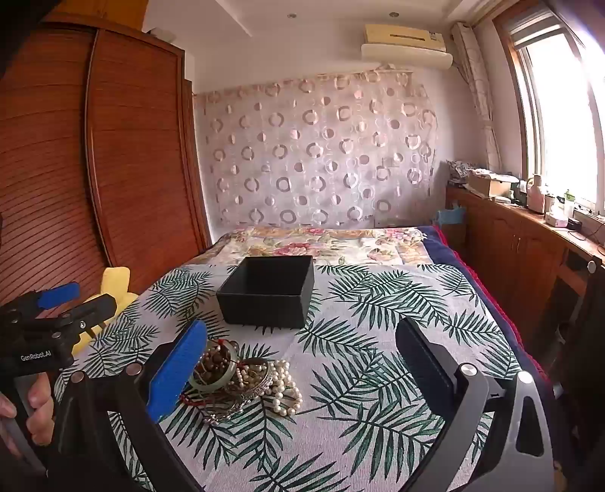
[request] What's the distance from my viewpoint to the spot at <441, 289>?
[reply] Estimated at 13.9 in.
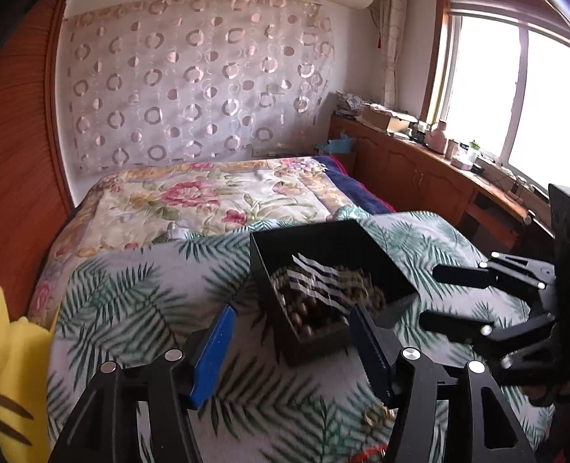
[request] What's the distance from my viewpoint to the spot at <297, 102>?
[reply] Estimated at 73.5 in.
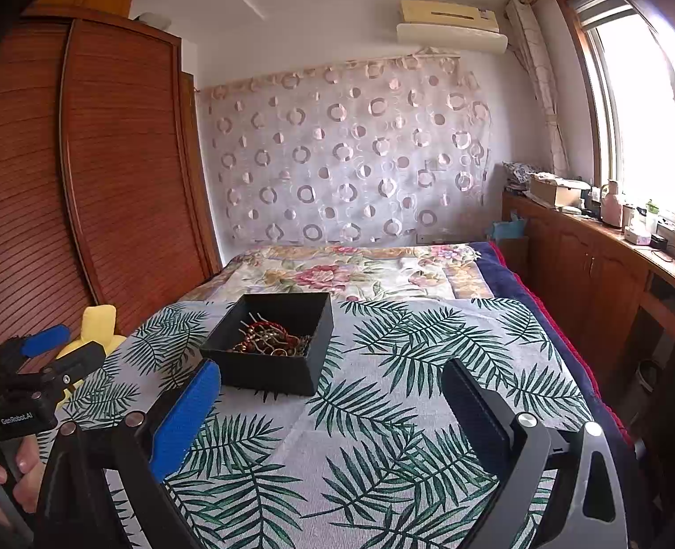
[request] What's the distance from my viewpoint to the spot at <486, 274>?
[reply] Estimated at 42.3 in.
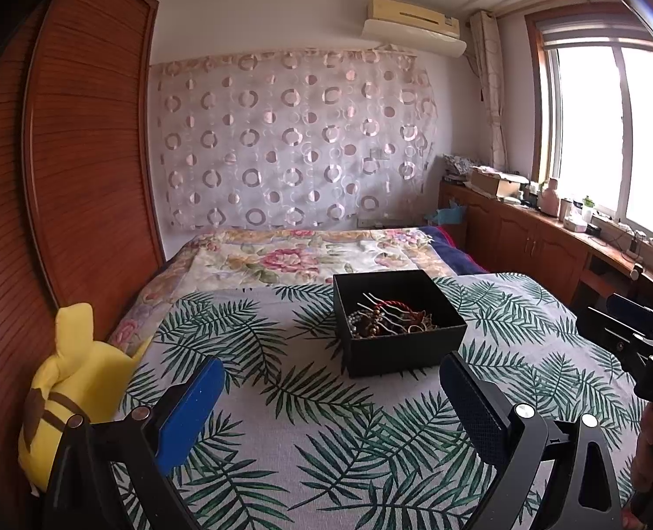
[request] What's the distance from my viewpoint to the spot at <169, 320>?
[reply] Estimated at 13.5 in.
